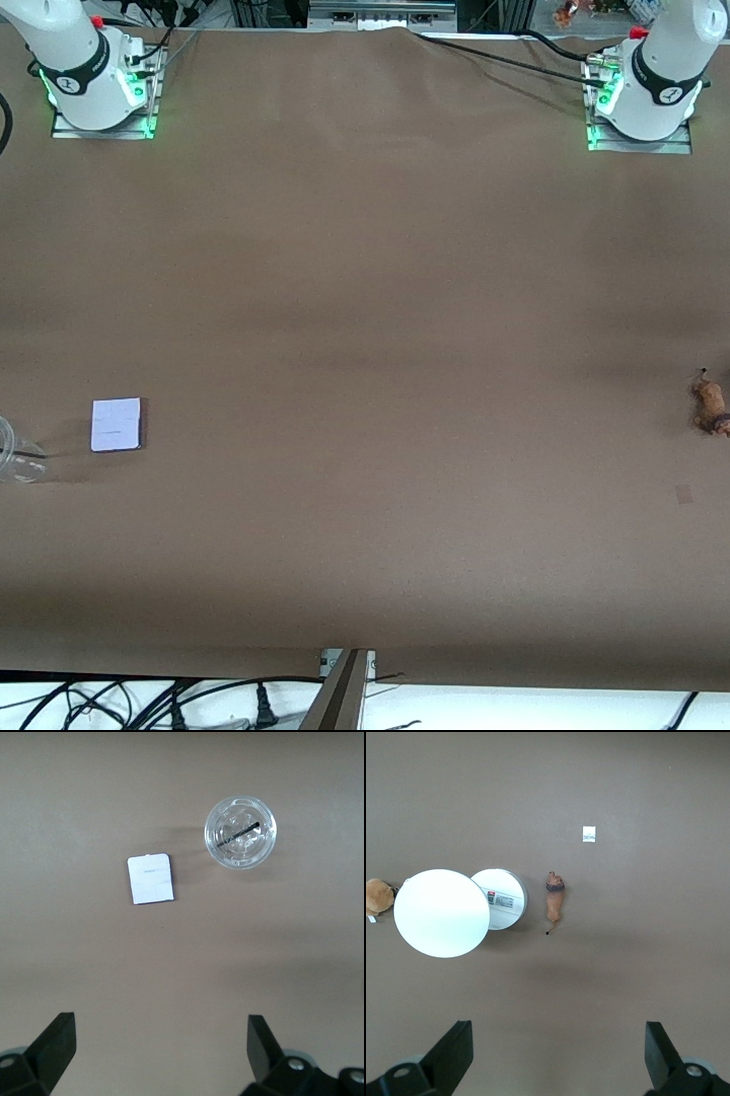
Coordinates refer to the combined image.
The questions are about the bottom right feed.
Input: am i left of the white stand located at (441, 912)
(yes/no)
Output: no
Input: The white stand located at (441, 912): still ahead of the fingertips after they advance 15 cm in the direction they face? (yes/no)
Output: yes
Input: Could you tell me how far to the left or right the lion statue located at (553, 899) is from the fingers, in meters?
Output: left: 0.036
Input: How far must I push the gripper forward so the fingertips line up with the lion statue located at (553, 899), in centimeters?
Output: 38.0
